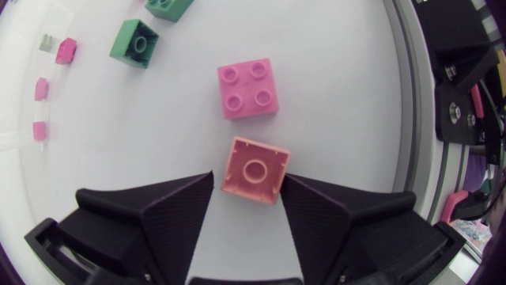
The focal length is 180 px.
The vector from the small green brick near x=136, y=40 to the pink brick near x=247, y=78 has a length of 92mm.
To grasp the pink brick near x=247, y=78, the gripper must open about 30mm.
